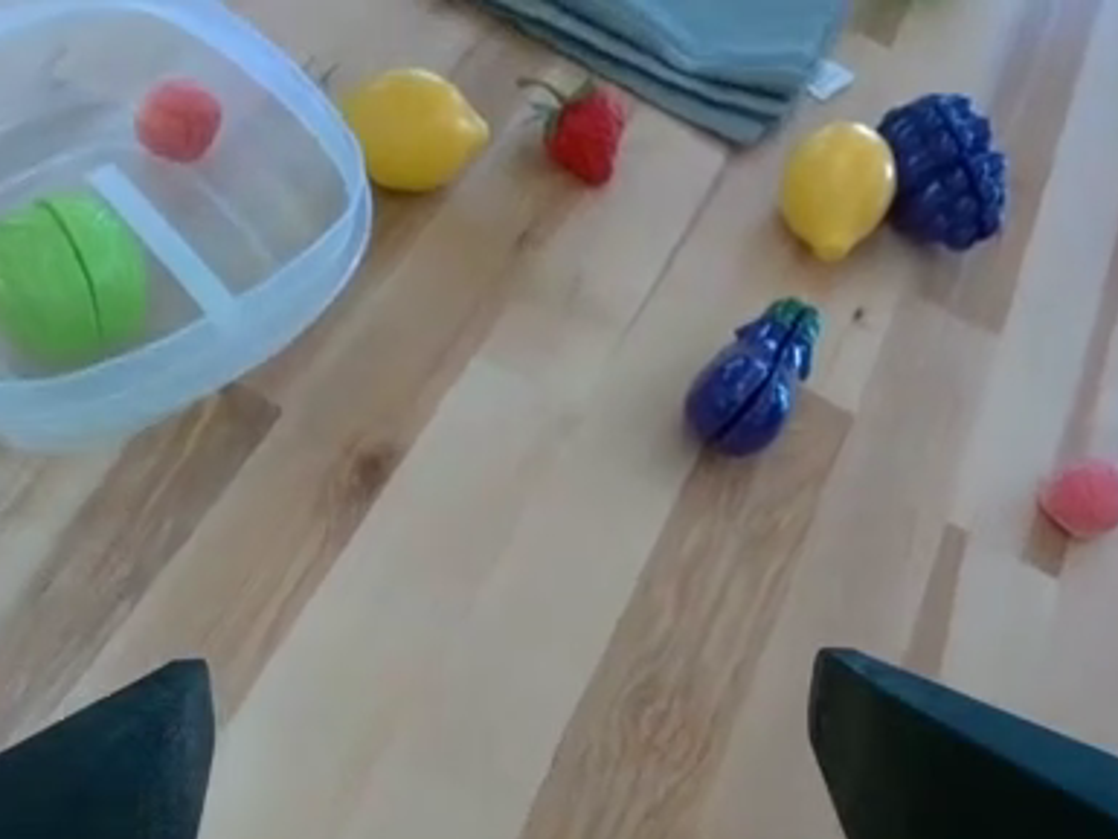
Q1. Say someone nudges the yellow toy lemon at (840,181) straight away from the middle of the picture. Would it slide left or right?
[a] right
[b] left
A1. [a] right

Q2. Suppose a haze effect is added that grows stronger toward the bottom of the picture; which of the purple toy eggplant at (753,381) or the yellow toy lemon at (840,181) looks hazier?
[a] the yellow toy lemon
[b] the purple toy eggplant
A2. [b] the purple toy eggplant

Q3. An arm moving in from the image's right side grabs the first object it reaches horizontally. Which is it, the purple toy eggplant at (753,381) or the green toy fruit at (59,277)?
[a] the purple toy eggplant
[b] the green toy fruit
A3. [a] the purple toy eggplant

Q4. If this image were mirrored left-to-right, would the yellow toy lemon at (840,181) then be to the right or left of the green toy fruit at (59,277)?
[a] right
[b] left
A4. [b] left

